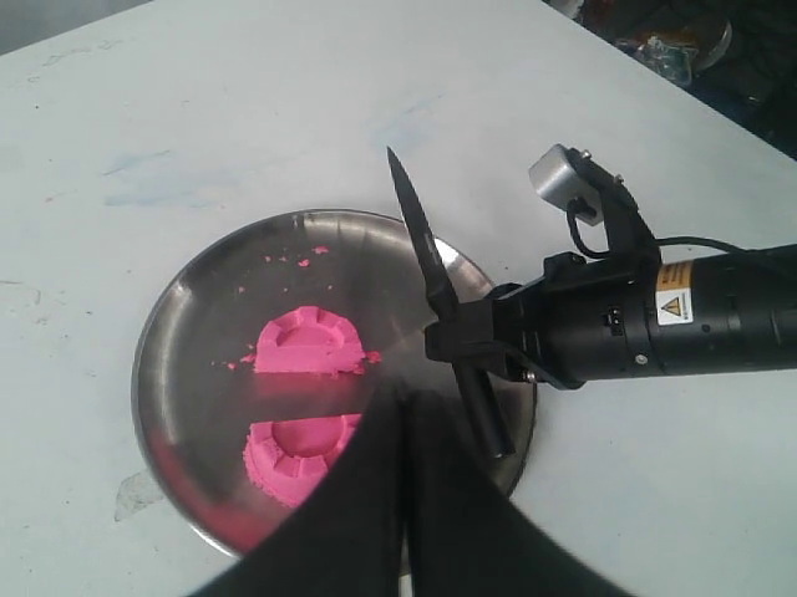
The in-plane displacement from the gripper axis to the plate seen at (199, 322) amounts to 136 mm left and 109 mm down.
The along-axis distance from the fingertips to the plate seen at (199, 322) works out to 280 mm.
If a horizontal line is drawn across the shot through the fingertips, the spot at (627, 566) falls below it.
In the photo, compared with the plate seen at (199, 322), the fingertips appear lower.
